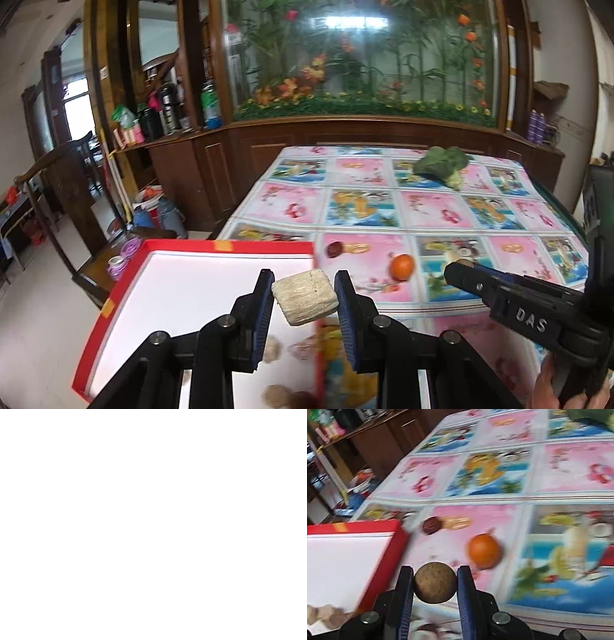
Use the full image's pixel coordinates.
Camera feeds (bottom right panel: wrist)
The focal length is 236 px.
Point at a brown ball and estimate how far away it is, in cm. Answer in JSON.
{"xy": [435, 583], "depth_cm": 10.9}
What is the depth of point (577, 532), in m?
0.204
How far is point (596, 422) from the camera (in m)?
0.330
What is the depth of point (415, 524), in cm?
33.8
